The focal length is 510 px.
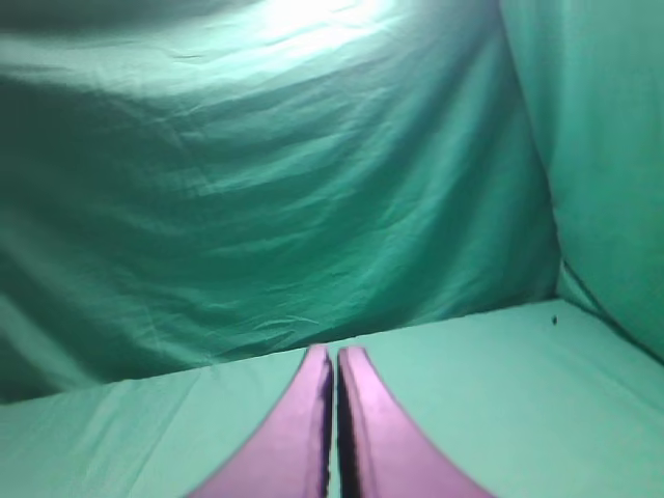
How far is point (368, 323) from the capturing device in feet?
2.48

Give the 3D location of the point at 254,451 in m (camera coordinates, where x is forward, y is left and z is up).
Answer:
(0.073, 0.011, -0.032)

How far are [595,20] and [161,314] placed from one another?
69.0cm

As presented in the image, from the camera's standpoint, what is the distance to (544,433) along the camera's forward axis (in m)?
0.46

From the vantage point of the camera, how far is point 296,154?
70.2cm

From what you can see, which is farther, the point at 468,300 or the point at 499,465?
the point at 468,300

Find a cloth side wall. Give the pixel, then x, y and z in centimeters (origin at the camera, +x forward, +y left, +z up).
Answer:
(612,157), at (51.3, -27.8, 7.3)

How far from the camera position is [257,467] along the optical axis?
0.07 metres

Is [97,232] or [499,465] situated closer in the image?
[499,465]

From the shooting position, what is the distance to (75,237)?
774 mm

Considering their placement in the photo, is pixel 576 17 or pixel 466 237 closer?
pixel 576 17

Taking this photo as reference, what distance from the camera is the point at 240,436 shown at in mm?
569

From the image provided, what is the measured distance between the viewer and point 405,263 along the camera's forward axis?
72.9cm

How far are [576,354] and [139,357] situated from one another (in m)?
0.63

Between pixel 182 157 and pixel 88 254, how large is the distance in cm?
22.2

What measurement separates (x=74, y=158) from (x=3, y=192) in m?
0.13

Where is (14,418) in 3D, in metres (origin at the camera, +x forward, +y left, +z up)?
(0.768, 0.480, -0.282)

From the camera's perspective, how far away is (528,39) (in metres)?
0.62
